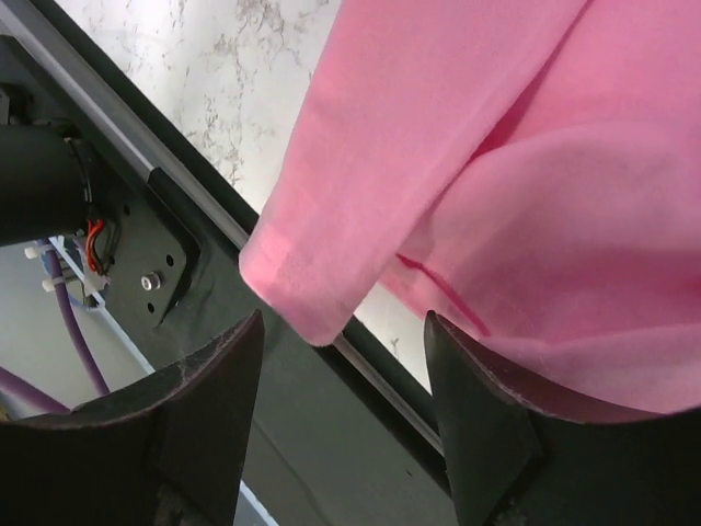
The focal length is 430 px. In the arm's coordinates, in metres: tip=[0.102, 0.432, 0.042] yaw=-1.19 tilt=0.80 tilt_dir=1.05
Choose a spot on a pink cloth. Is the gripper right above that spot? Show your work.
Pink cloth: pixel (493, 158)
Spot straight below the gripper: (342, 323)
Gap right in the image ≈ 0.042 m
Gap up in the image ≈ 0.056 m
Image right, in the arm's axes = (cos(yaw), sin(yaw)) = (cos(-1.19), sin(-1.19)) = (0.372, -0.928)
Image up, in the arm's axes = (-sin(yaw), cos(yaw)) = (0.928, 0.372)
Move = gap right * image right + gap up * image up = 0.042 * (0.372, -0.928) + 0.056 * (0.928, 0.372) = (0.068, -0.018) m
Target = tip + move = (0.102, 0.432) + (0.068, -0.018) = (0.170, 0.414) m
Distance to move = sqrt(0.068^2 + (-0.018)^2) = 0.070 m
Lined up (within 0.02 m)? 0.070 >= 0.02, so no
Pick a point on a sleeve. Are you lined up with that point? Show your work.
Sleeve: pixel (417, 77)
Spot straight below the gripper: (342, 323)
Gap right in the image ≈ 0.015 m
Gap up in the image ≈ 0.081 m
Image right, in the arm's axes = (cos(yaw), sin(yaw)) = (cos(-1.19), sin(-1.19)) = (0.372, -0.928)
Image up, in the arm's axes = (-sin(yaw), cos(yaw)) = (0.928, 0.372)
Move = gap right * image right + gap up * image up = 0.015 * (0.372, -0.928) + 0.081 * (0.928, 0.372) = (0.081, 0.016) m
Target = tip + move = (0.102, 0.432) + (0.081, 0.016) = (0.183, 0.448) m
Distance to move = sqrt(0.081^2 + 0.016^2) = 0.083 m
Lined up (within 0.02 m)? 0.083 >= 0.02, so no
